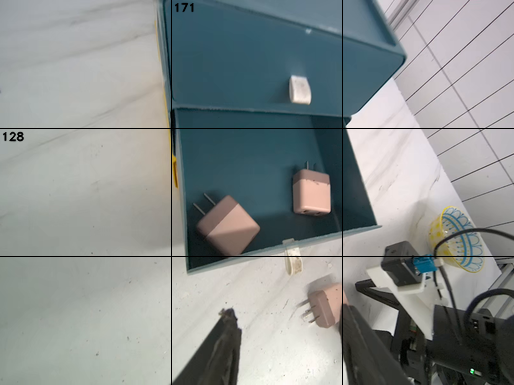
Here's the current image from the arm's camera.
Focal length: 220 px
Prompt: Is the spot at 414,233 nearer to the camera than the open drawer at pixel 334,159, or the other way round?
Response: Pretty sure it's the open drawer at pixel 334,159.

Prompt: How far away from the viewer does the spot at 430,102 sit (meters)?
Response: The spot at 430,102 sits about 0.582 meters away.

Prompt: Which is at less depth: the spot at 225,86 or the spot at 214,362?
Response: That's the spot at 214,362.

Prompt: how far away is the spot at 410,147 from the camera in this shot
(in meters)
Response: 0.509 meters, roughly.

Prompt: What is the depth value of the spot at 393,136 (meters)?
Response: It's 0.501 meters away.

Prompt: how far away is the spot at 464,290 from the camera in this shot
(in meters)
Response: Around 0.398 meters.

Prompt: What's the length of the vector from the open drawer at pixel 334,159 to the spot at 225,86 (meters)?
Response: Estimated: 0.163 meters.

